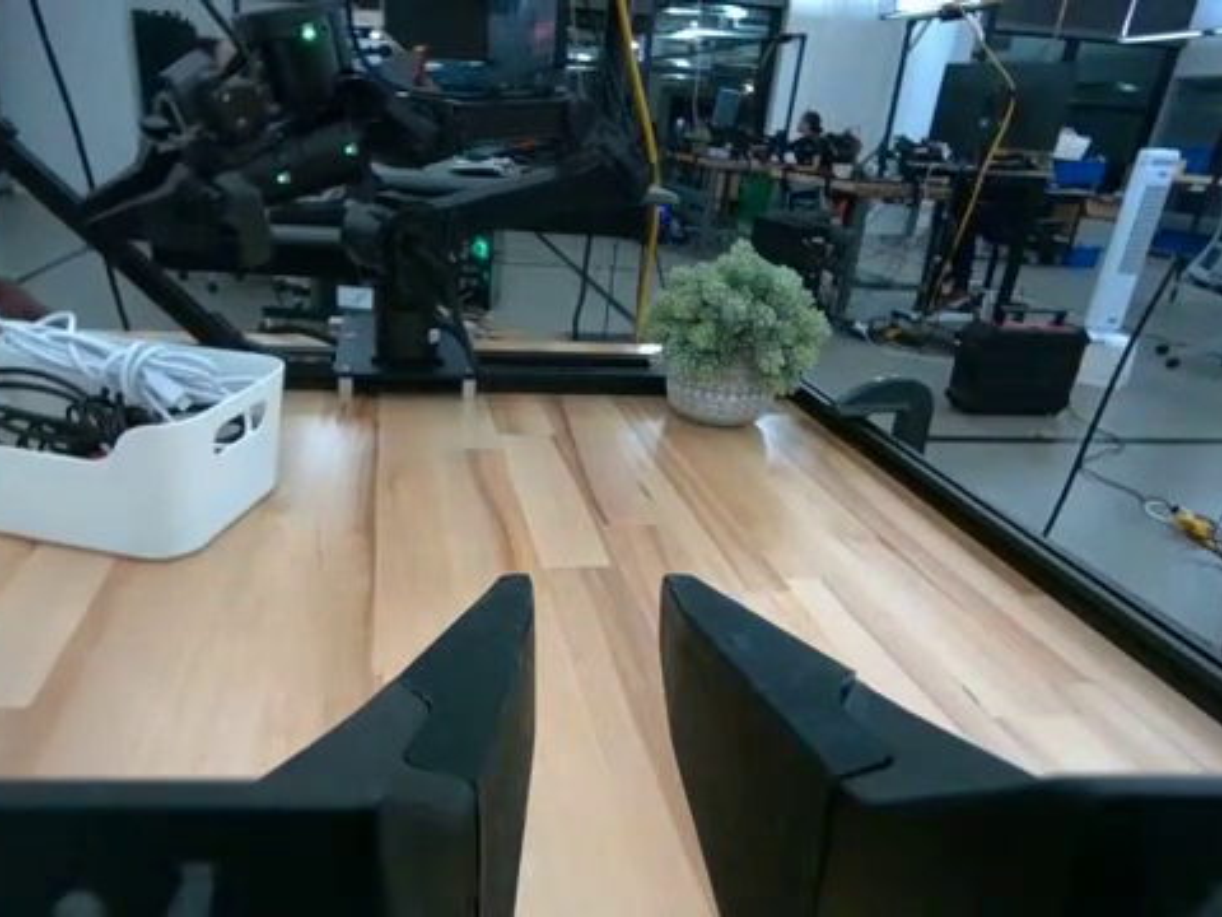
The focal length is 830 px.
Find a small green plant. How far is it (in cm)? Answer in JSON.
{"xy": [739, 319], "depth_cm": 66.1}
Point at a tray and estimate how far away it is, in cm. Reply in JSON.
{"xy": [77, 472], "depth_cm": 43.2}
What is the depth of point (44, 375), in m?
0.528
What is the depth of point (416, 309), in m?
0.730
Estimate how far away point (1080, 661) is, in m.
0.438
